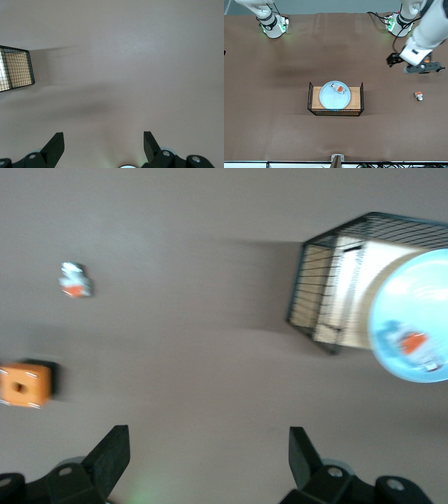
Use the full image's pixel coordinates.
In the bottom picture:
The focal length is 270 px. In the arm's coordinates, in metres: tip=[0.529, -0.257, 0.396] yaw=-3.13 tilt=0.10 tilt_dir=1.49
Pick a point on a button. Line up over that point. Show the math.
Button: pixel (412, 343)
Going straight down, the gripper lands at: (223, 333)
Gap right in the image ~ 0.275 m
Gap up in the image ~ 0.010 m (as if seen from straight overhead; perspective puts the point's pixel below the landing spot)
Image right, in the arm's axes = (cos(yaw), sin(yaw)) = (cos(-3.13), sin(-3.13)) = (-1.000, -0.012)
Image up, in the arm's axes = (-sin(yaw), cos(yaw)) = (0.012, -1.000)
Move = gap right * image right + gap up * image up = 0.275 * (-1.000, -0.012) + 0.010 * (0.012, -1.000) = (-0.275, -0.013) m
New position = tip + move = (0.529, -0.257) + (-0.275, -0.013) = (0.254, -0.270) m
Length of the move = sqrt((-0.275)**2 + (-0.013)**2) = 0.275 m
Lined up before moving (within 0.02 m)? 0.275 >= 0.02, so no
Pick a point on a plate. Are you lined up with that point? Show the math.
Plate: pixel (403, 304)
Going straight down, the gripper lands at: (223, 333)
Gap right in the image ~ 0.260 m
Gap up in the image ~ 0.064 m
Image right, in the arm's axes = (cos(yaw), sin(yaw)) = (cos(-3.13), sin(-3.13)) = (-1.000, -0.012)
Image up, in the arm's axes = (-sin(yaw), cos(yaw)) = (0.012, -1.000)
Move = gap right * image right + gap up * image up = 0.260 * (-1.000, -0.012) + 0.064 * (0.012, -1.000) = (-0.259, -0.067) m
New position = tip + move = (0.529, -0.257) + (-0.259, -0.067) = (0.270, -0.324) m
Length of the move = sqrt((-0.259)**2 + (-0.067)**2) = 0.268 m
Lined up (within 0.02 m)? 0.268 >= 0.02, so no
